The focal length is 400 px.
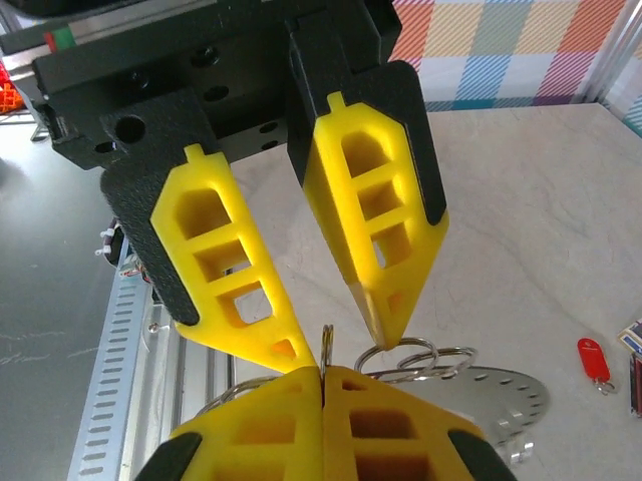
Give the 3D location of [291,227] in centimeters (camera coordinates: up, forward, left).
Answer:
(1.8, 51.4, 3.2)

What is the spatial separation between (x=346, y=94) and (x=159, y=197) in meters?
0.05

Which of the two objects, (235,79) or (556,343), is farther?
(556,343)

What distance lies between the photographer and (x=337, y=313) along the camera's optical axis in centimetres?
43.3

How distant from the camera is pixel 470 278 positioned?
0.47m

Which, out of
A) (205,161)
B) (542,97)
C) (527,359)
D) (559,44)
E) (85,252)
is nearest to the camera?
(205,161)

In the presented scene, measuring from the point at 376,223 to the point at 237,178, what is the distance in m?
0.50

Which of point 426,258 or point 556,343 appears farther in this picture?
point 556,343

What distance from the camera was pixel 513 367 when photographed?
1.307 ft

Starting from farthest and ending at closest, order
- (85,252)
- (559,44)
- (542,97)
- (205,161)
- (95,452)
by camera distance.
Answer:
(542,97), (559,44), (85,252), (95,452), (205,161)

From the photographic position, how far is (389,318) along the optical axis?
0.10m

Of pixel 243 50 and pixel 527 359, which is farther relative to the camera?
pixel 527 359

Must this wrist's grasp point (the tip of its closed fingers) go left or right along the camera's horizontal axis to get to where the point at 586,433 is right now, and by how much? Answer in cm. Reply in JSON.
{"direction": "right", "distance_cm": 24.5}

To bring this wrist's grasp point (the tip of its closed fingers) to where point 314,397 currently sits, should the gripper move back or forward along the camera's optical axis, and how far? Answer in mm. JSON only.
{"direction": "back", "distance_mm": 18}

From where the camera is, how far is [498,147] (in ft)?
2.12

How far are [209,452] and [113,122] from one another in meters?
0.07

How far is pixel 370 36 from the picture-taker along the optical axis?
93mm

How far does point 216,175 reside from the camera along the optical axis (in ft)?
0.28

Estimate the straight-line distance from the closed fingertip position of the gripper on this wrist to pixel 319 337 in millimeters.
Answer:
326

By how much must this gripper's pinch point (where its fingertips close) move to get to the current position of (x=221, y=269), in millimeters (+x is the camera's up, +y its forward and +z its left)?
(28, 10, 26)

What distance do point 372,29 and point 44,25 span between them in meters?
0.07

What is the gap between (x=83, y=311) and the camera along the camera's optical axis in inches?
16.73

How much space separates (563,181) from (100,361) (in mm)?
658

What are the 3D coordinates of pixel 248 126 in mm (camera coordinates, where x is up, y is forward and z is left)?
(37, 125, 22)

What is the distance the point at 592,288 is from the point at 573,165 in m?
0.25

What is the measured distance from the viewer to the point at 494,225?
0.53m

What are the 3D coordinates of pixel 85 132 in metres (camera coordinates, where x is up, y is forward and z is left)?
(0.027, 0.096, 0.057)
